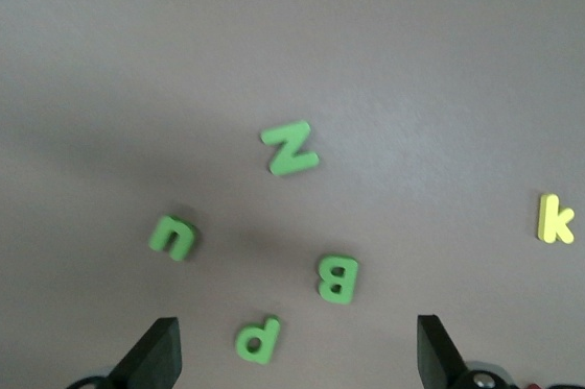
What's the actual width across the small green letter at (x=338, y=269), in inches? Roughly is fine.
1 inch

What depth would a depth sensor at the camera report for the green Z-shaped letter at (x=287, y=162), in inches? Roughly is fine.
10 inches

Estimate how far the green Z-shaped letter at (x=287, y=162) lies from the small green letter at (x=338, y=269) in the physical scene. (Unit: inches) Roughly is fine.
3 inches

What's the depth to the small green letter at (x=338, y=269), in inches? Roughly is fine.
11 inches

